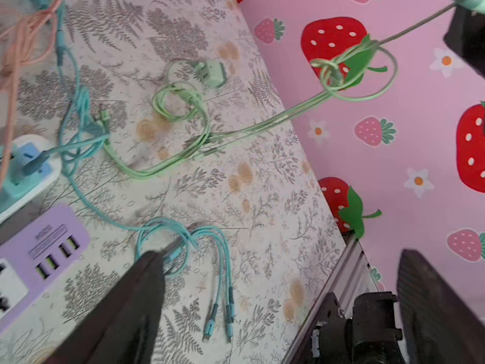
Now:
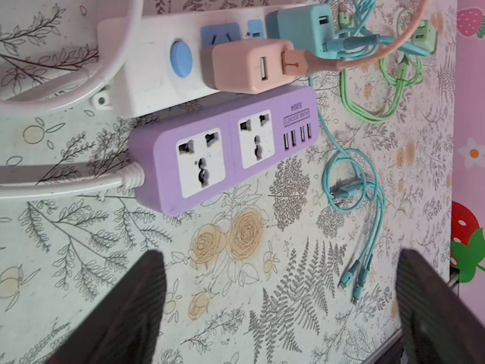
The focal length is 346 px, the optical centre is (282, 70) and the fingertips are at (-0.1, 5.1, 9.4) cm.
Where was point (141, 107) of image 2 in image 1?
out of view
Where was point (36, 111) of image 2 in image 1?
out of view
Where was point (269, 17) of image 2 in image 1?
out of view
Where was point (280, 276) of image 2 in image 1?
out of view
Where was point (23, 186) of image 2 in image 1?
out of view
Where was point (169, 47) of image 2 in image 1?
out of view
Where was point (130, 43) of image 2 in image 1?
out of view
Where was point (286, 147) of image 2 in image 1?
[46, 275]
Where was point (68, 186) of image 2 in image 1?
out of view
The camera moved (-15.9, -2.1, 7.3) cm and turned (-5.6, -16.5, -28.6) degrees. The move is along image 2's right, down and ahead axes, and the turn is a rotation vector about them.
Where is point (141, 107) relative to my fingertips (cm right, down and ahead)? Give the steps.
Match in image 1: out of view, so can't triangulate
Estimated depth ≈ 19.1 cm
Right of the camera = (x - centre x) × depth / focal length = (141 - 282) × 19.1 / 346 = -7.8 cm
Down from the camera = (y - centre y) × depth / focal length = (107 - 70) × 19.1 / 346 = 2.0 cm
From the fingertips = (right, down, depth) - fingertips = (-7.8, 2.0, 19.1) - (-0.1, 5.1, 9.4) = (-7.7, -3.1, 9.7) cm
Between the fingers? no
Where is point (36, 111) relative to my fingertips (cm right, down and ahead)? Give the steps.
Match in image 1: out of view, so can't triangulate
Estimated depth ≈ 15.9 cm
Right of the camera ≈ -11.3 cm
Down from the camera ≈ 1.7 cm
From the fingertips = (right, down, depth) - fingertips = (-11.3, 1.7, 15.9) - (-0.1, 5.1, 9.4) = (-11.2, -3.4, 6.5) cm
Between the fingers? no
